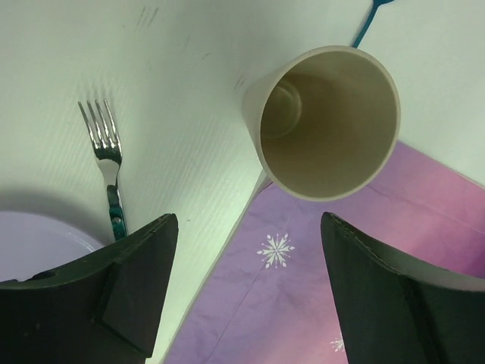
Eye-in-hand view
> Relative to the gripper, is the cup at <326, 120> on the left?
no
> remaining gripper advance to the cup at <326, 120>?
11.4 cm
